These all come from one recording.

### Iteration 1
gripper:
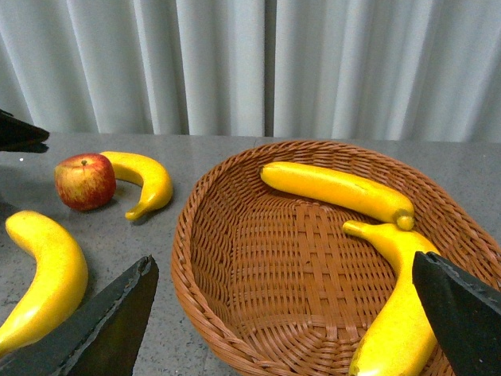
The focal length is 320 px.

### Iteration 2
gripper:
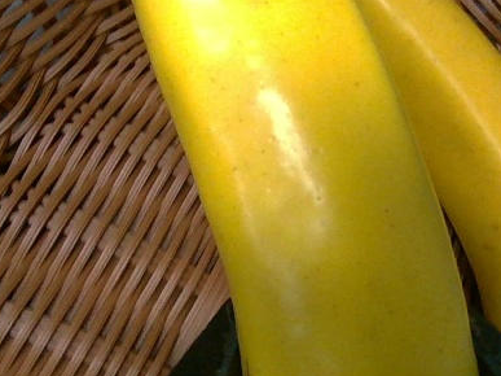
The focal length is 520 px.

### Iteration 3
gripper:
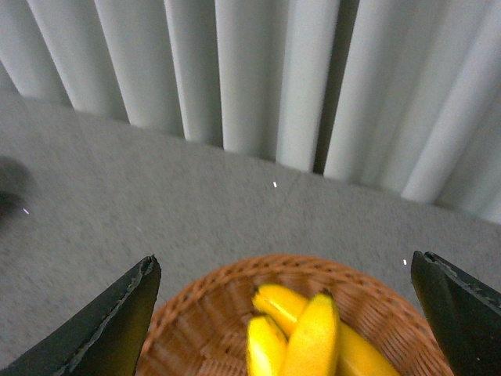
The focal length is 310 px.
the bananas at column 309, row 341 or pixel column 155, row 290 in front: pixel column 155, row 290
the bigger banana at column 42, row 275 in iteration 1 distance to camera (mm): 254
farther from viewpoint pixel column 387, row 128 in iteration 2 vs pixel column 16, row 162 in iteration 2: pixel column 16, row 162 in iteration 2
